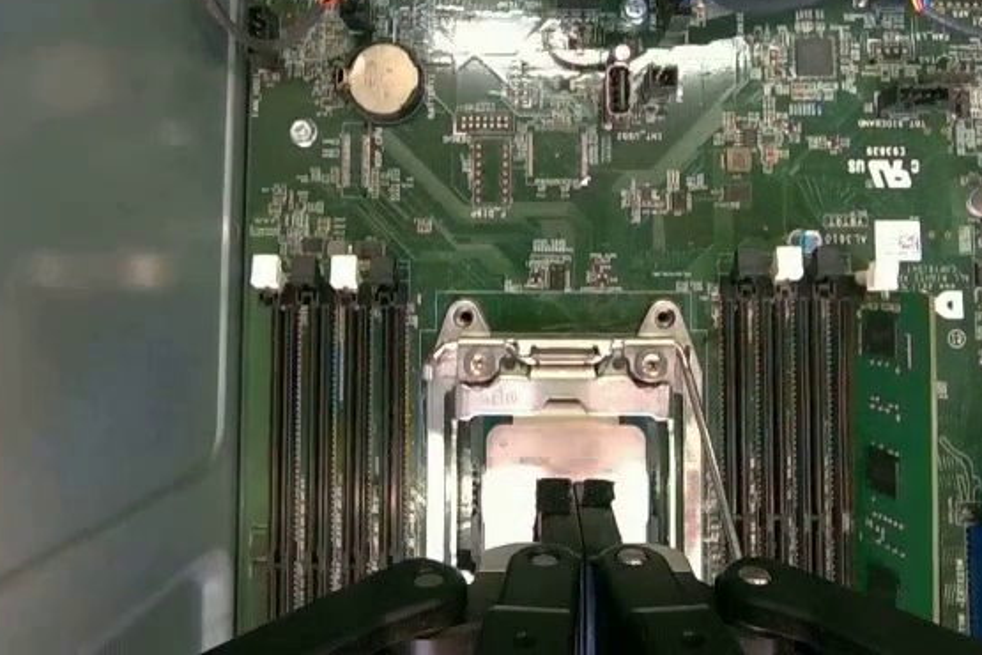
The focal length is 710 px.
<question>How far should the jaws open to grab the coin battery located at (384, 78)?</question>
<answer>0.023 m.</answer>
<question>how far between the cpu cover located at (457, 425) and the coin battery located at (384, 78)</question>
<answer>0.097 m.</answer>
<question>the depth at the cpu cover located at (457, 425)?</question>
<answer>0.190 m.</answer>
